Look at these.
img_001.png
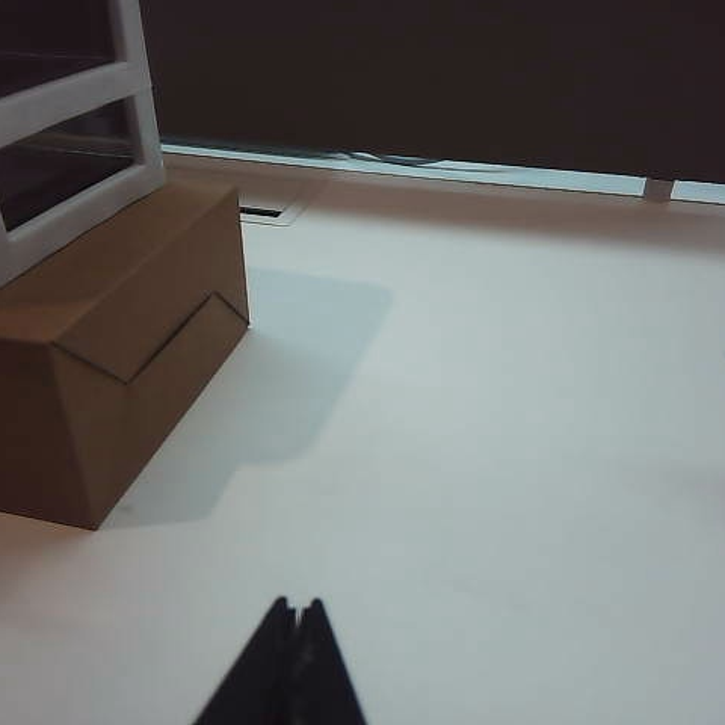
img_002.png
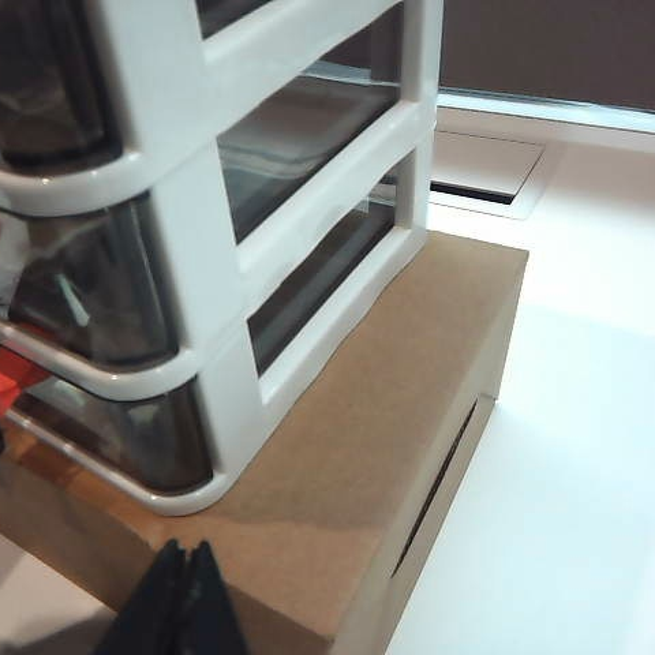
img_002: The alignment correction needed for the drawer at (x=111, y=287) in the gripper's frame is 2.0 centimetres left and 2.2 centimetres up.
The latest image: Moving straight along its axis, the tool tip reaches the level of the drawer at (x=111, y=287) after 4.9 centimetres.
